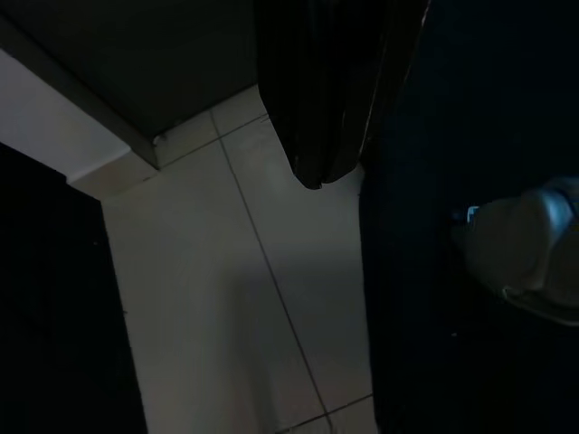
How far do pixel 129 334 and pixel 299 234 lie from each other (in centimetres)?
41.4

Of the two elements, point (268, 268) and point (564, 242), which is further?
point (268, 268)

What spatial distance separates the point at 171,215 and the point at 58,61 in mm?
356

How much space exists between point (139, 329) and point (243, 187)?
1.222ft

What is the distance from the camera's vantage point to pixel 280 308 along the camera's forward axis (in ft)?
2.283

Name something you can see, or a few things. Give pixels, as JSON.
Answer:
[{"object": "pale tiled floor", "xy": [243, 299]}]

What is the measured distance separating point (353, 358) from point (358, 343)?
0.092ft

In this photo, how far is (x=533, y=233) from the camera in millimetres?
283

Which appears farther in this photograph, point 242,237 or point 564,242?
point 242,237

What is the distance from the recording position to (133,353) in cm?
73.3

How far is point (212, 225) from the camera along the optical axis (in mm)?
788

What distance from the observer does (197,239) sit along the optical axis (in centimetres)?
78.7

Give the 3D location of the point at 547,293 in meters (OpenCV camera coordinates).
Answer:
(0.194, 0.053, 0.270)

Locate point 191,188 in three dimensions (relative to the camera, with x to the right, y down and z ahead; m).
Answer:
(-0.228, -0.080, 0.827)

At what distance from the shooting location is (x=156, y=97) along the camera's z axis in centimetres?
78.6

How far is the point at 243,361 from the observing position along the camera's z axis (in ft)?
2.228

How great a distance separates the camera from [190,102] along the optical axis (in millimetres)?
835

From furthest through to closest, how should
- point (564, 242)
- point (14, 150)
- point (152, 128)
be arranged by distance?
point (152, 128)
point (14, 150)
point (564, 242)
